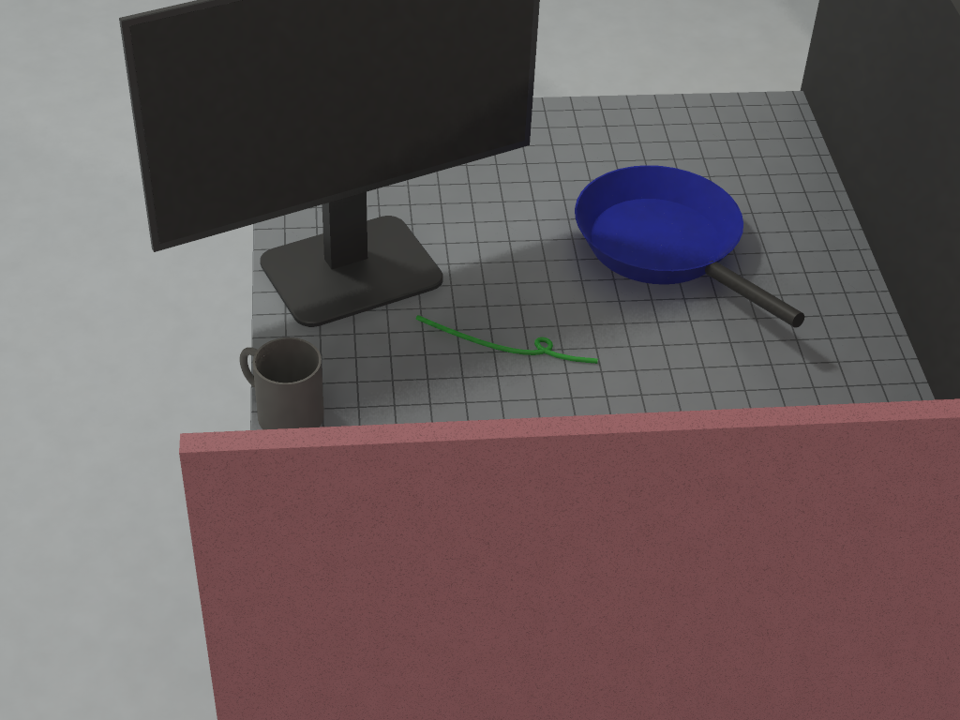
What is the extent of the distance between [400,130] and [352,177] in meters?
0.088

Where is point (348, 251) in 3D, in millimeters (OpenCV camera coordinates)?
(-182, -149, 2160)

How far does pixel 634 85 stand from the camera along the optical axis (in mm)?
3922

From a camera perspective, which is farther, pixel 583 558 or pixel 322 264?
pixel 322 264

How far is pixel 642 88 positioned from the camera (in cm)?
391.4

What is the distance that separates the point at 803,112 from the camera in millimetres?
2499

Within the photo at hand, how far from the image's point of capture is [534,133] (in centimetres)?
243.3

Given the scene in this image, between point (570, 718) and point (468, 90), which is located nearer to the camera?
point (570, 718)

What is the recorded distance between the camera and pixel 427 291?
2.151 metres

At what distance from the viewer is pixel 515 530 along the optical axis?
1.264m

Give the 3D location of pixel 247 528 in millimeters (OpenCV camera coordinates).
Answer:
(-183, 132, 1231)

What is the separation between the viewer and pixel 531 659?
139.0 cm

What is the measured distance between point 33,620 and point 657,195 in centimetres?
129.0

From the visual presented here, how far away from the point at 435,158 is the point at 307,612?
0.938 metres

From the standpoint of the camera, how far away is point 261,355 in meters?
1.928

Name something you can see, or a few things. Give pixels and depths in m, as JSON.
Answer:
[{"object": "mug", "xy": [286, 397], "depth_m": 1.894}, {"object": "monitor", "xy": [322, 126], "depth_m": 1.984}]

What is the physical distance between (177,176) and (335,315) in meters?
0.298

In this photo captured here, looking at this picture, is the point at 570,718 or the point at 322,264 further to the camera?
the point at 322,264
